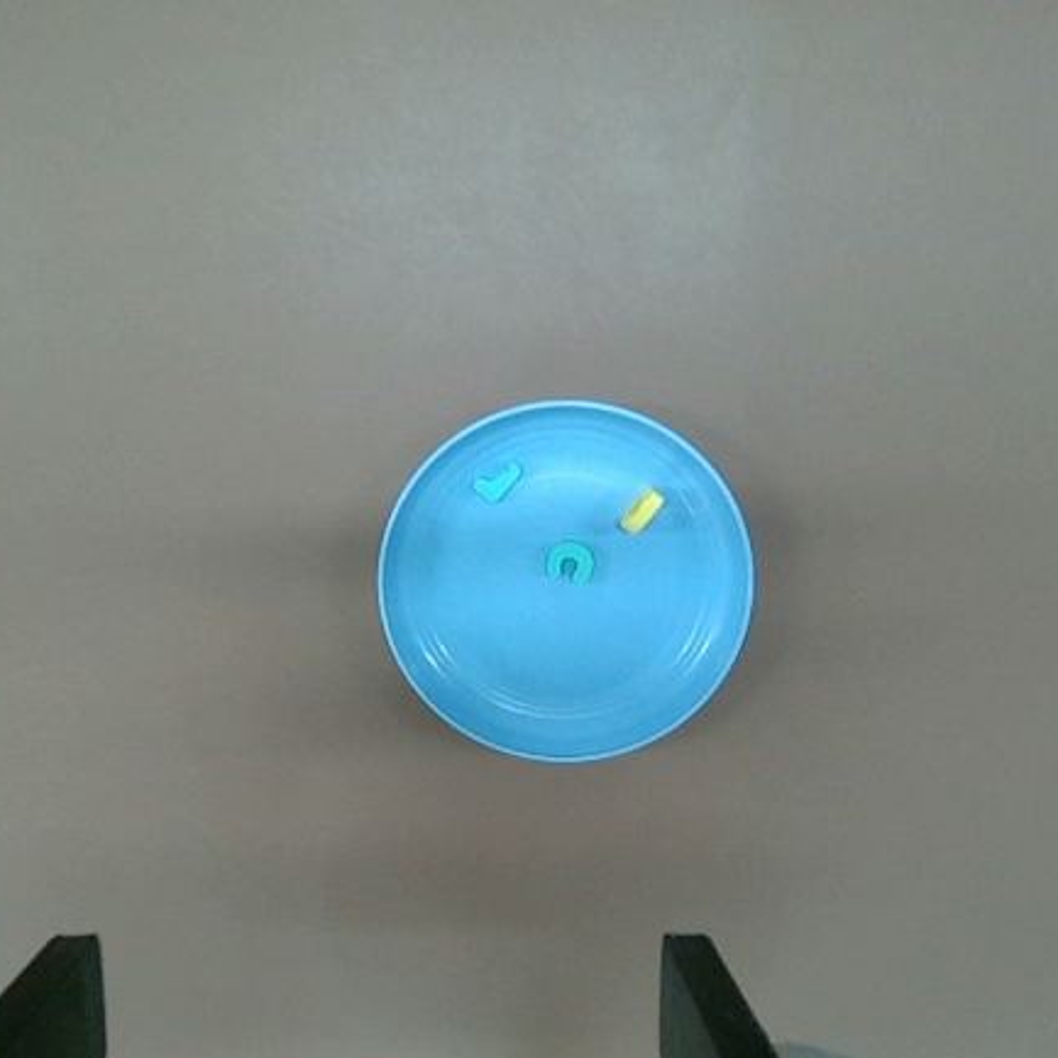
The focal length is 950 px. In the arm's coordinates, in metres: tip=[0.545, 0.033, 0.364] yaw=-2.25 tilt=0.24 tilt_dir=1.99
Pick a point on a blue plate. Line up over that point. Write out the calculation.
Blue plate: at (565, 634)
Where the gripper would land: (499, 511)
Offset right in the image ≈ 0.037 m
Offset up in the image ≈ -0.069 m
Image right, in the arm's axes = (cos(yaw), sin(yaw)) = (cos(-2.25), sin(-2.25)) = (-0.628, -0.778)
Image up, in the arm's axes = (-sin(yaw), cos(yaw)) = (0.778, -0.628)
Move = offset right * image right + offset up * image up = 0.037 * (-0.628, -0.778) + (-0.069) * (0.778, -0.628) = (-0.077, 0.015) m
Goal = tip + move = (0.545, 0.033) + (-0.077, 0.015) = (0.468, 0.048) m
Length of the move = sqrt((-0.077)^2 + 0.015^2) = 0.078 m
Lined up to begin with (within 0.02 m)? 0.078 >= 0.02, so no
